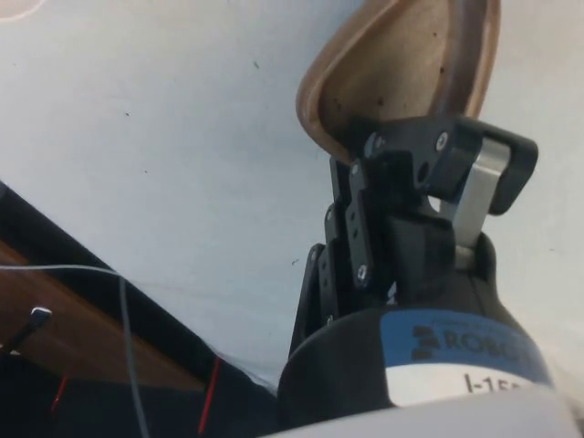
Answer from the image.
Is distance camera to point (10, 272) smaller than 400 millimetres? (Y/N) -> N
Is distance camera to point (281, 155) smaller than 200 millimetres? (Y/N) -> N
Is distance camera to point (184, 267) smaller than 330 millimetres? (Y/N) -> N
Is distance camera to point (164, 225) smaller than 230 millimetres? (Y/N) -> N
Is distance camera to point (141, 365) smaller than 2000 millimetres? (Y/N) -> Y
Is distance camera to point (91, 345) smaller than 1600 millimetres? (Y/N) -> Y
